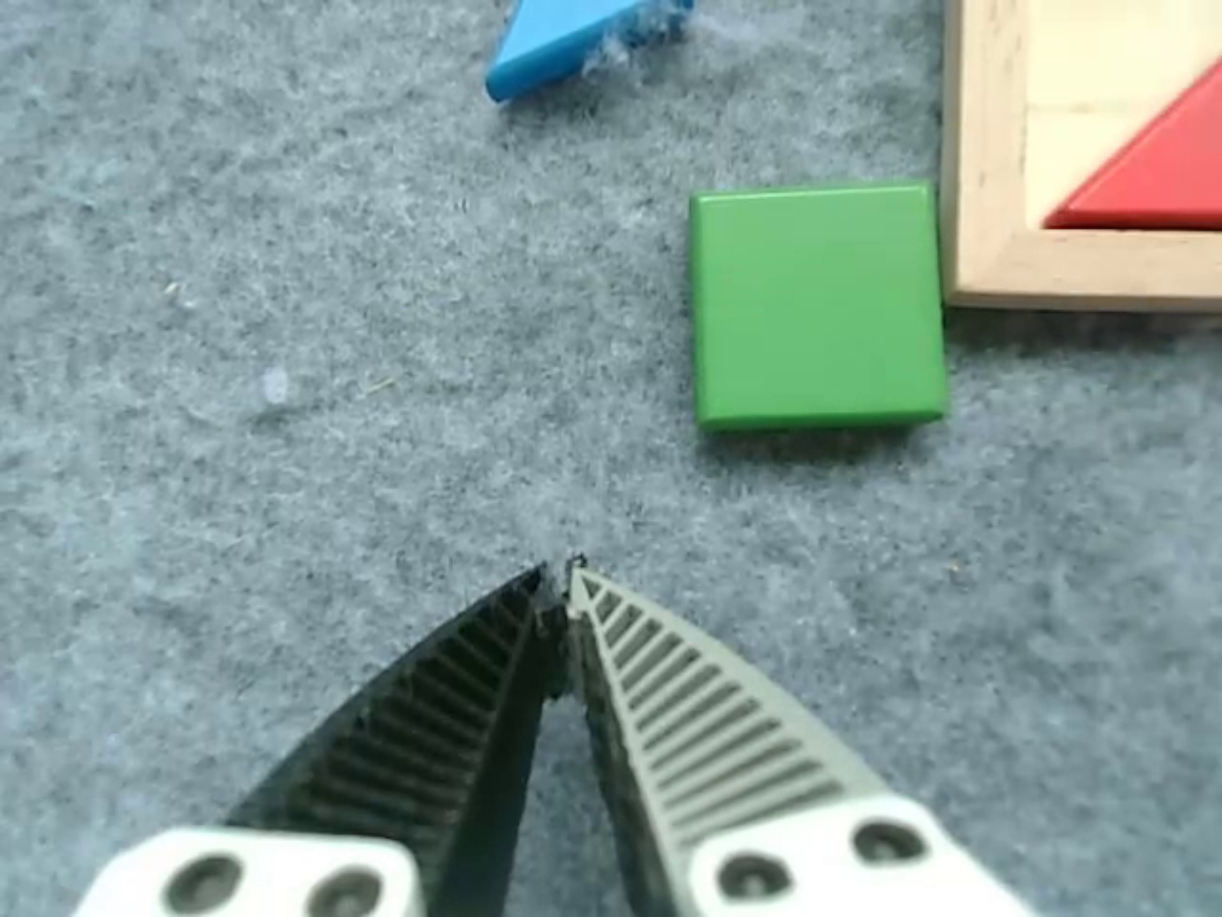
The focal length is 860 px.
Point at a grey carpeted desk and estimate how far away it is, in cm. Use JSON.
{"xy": [249, 383], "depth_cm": 14.0}
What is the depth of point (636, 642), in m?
0.11
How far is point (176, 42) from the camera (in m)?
0.14
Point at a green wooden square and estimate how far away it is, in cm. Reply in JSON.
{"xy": [820, 302], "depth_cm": 12.4}
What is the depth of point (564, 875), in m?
0.13
